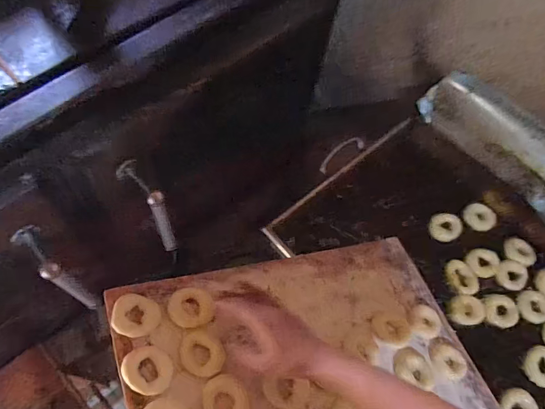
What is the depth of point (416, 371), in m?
0.668
